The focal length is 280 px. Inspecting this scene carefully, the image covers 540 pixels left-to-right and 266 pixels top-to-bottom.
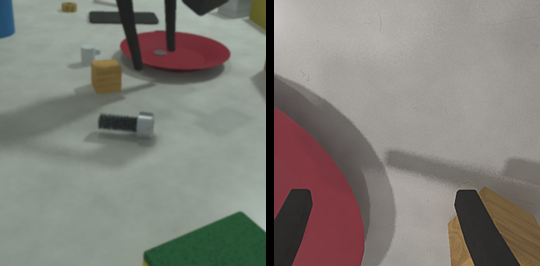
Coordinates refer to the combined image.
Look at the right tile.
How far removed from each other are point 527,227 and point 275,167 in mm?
145

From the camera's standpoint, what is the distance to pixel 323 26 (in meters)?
0.129

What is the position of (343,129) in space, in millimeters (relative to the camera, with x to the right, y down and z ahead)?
(-35, -2, 152)

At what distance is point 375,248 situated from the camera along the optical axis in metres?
0.188

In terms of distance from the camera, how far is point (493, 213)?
140 mm

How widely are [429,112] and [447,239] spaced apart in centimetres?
8.7

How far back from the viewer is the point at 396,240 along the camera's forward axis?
18.4 cm

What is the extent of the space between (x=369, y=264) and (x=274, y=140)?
0.113 meters

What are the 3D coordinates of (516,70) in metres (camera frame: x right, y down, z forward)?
(0.050, -0.029, 0.132)

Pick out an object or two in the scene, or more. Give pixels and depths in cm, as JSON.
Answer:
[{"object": "block", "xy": [512, 229], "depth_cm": 13.7}]

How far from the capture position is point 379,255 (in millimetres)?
191

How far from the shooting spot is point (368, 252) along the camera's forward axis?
0.190 m

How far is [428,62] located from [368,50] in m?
0.029

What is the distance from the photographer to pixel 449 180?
161mm

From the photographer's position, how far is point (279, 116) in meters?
0.128
